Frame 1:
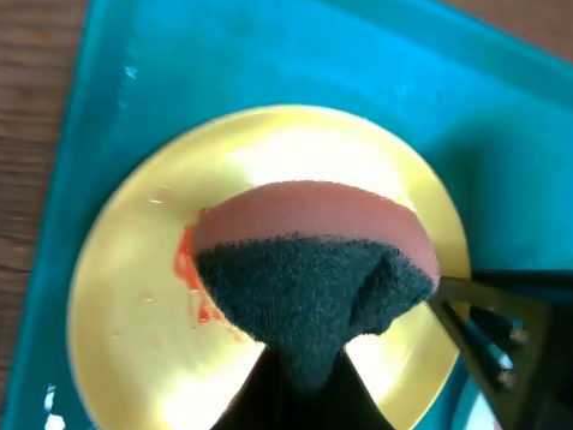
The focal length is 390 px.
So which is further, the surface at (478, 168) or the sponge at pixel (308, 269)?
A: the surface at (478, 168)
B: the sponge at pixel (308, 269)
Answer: A
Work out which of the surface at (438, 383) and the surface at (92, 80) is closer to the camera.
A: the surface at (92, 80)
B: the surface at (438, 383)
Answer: A
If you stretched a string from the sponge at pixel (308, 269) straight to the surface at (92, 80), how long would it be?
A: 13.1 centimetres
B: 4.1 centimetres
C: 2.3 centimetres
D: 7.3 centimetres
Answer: A
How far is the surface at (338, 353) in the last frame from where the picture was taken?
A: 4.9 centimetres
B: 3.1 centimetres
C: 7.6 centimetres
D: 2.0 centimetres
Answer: C
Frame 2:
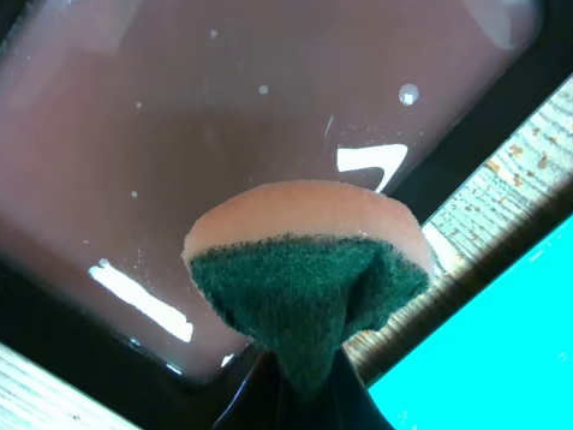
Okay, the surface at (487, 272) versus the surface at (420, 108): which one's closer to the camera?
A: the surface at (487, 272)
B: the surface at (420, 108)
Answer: B
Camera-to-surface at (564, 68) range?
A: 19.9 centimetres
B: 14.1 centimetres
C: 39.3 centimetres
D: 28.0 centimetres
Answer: B
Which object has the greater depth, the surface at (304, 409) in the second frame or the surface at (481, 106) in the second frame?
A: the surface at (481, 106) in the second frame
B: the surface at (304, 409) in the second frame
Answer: A
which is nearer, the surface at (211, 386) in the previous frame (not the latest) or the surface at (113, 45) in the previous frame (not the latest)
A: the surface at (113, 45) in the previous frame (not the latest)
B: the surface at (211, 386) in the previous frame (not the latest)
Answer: A
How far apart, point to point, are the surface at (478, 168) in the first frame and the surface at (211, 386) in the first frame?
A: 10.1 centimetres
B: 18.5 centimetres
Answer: B
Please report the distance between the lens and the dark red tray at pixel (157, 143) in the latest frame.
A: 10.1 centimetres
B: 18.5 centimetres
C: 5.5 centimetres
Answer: B
